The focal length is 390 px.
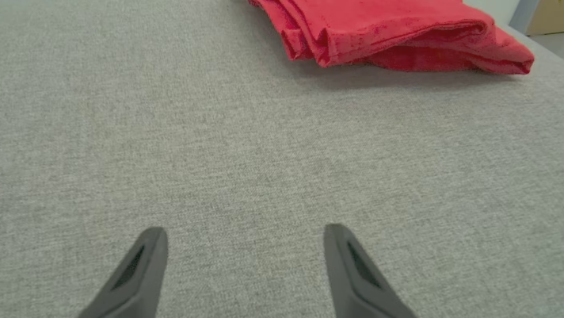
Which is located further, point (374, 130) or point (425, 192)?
point (374, 130)

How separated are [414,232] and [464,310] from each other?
0.118 ft

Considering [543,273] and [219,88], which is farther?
[219,88]

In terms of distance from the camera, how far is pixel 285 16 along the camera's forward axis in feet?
0.784

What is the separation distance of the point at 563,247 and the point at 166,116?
0.641 ft

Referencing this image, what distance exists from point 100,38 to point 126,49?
0.027 meters

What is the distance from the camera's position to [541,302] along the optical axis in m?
0.159

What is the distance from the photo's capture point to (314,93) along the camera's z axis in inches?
9.36

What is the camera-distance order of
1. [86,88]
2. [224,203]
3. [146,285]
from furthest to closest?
[86,88]
[224,203]
[146,285]

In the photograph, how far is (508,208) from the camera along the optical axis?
0.630ft

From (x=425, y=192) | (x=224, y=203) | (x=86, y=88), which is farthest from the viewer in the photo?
(x=86, y=88)

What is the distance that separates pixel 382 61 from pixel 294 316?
0.585 feet

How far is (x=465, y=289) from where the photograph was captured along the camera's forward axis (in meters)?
0.158

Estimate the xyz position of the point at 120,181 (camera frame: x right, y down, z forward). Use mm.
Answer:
(-74, 10, 170)

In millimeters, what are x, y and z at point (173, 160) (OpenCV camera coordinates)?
(-52, 0, 183)

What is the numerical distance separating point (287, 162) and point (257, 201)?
0.029 metres

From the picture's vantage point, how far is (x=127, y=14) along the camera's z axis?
0.301m

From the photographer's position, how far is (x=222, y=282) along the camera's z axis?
14.3 centimetres

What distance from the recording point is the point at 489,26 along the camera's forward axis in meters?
0.229

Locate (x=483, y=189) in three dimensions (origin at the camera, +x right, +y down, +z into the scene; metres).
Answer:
(0.095, 0.015, 0.199)

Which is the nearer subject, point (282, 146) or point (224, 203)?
point (224, 203)

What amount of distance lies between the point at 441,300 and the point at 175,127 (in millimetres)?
144

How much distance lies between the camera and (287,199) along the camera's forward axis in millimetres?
176
